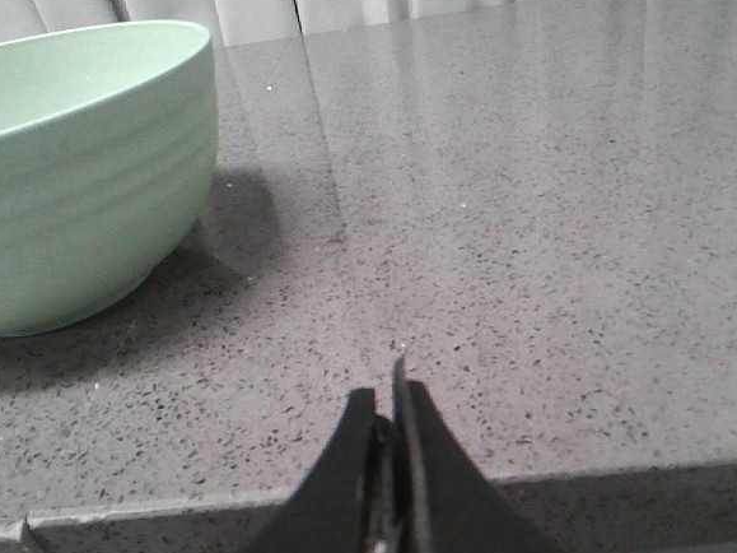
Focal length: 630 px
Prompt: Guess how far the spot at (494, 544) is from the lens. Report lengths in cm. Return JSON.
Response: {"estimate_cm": 6.7}

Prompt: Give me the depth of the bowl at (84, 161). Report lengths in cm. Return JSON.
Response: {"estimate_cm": 20.8}

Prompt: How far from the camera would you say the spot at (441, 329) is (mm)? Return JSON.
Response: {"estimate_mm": 238}

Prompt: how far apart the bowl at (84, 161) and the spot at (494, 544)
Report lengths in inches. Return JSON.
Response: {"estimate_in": 7.4}

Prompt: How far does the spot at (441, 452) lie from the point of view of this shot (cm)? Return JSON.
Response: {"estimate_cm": 8.8}

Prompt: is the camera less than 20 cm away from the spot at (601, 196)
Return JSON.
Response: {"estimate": false}

